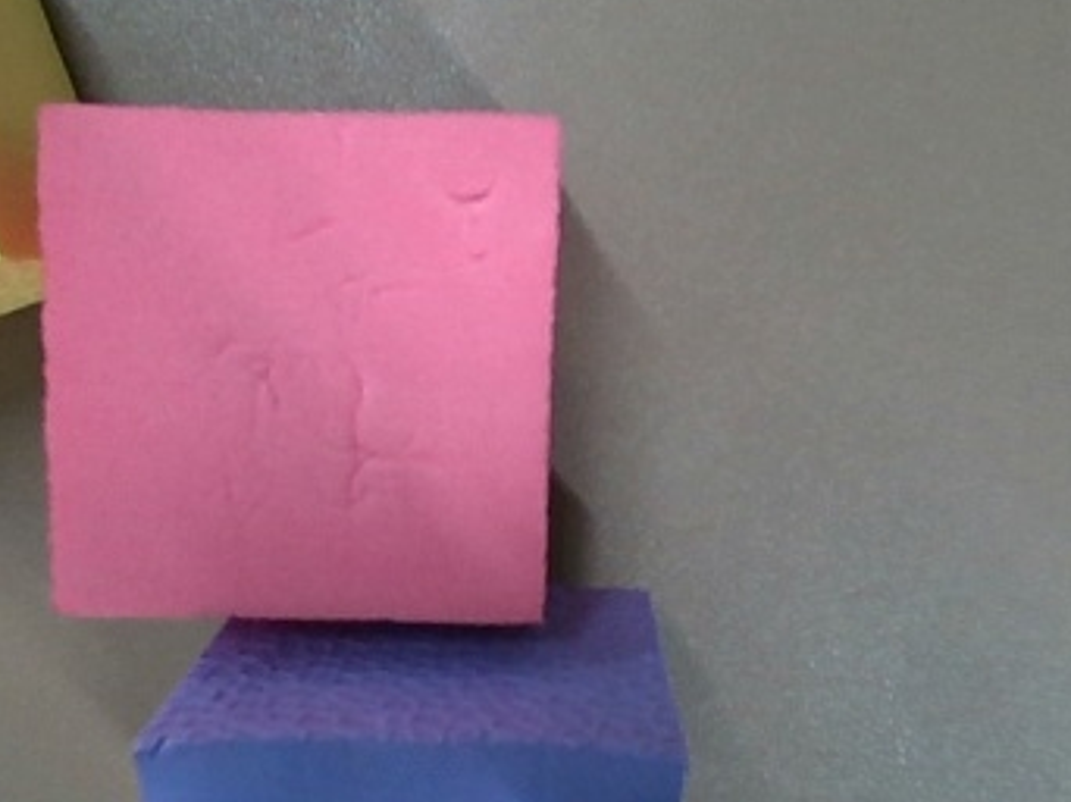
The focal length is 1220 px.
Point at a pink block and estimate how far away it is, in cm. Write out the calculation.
Pixel: (295, 305)
Edges: (47, 360), (548, 369)
Span in pixels = √((548 - 47)² + (369 - 360)²) = 501 px
Physical span ≈ 5.8 cm
Depth = focal length × physical span / span in pixels = 1220 × 5.8 / 501 = 14.1 cm
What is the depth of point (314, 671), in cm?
14.7
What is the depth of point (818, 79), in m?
0.19
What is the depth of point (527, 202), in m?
0.14
